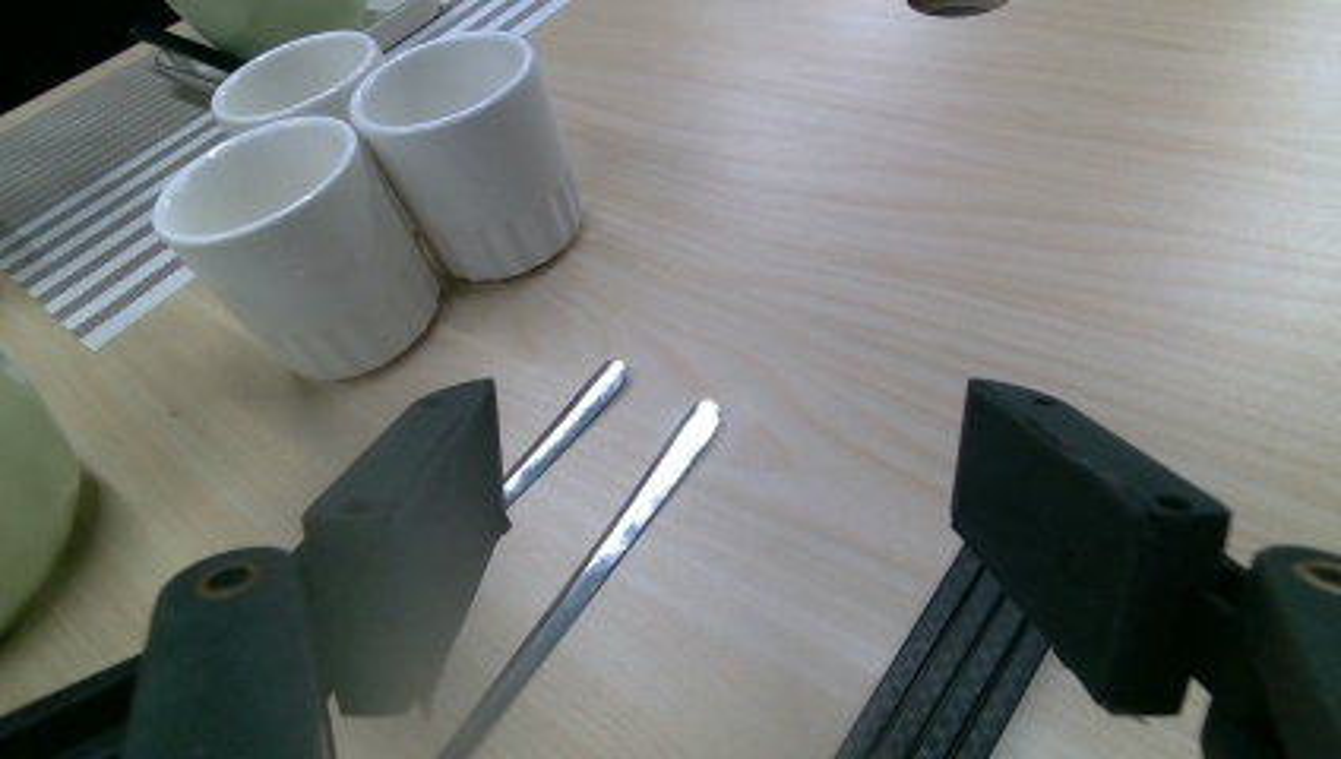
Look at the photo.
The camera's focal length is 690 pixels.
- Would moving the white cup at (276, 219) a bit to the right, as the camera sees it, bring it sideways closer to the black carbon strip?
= yes
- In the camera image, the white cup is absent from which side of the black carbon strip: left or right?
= right
